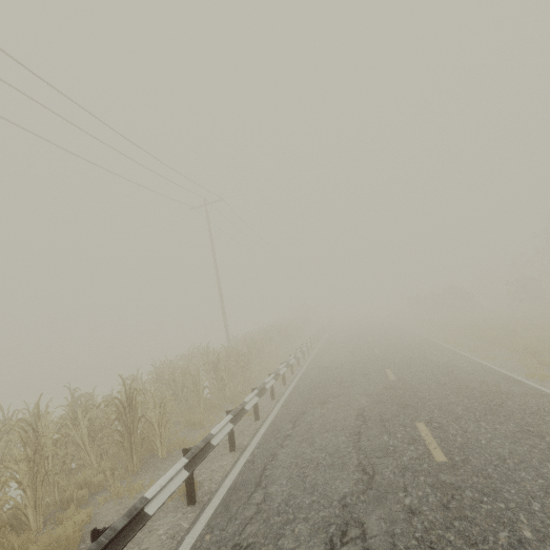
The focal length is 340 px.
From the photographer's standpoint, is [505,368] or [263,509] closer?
[263,509]

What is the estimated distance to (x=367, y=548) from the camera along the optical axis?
3.60m

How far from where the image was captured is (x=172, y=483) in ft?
15.5

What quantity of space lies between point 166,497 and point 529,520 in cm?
445

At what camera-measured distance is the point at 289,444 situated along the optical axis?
695 cm

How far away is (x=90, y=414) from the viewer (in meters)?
7.94

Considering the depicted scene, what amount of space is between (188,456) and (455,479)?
399 centimetres

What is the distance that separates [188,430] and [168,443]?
836mm

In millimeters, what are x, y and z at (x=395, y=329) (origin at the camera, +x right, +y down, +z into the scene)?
(10413, 4815, 27868)

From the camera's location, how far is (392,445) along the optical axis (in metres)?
6.04

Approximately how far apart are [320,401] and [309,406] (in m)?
0.48

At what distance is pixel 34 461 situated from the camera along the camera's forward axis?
570 cm

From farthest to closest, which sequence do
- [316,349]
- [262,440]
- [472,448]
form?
[316,349] → [262,440] → [472,448]

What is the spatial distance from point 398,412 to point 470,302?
32.5 metres

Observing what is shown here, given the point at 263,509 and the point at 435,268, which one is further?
the point at 435,268

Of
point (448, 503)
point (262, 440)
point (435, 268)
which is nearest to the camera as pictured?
point (448, 503)

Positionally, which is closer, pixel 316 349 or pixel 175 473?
pixel 175 473

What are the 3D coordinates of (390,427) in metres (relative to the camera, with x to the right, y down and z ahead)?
(2.49, 3.29, 6.89)

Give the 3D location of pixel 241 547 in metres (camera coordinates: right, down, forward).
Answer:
(-0.40, 3.36, 4.05)

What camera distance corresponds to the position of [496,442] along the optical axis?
18.3ft

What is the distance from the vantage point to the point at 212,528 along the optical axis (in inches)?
180
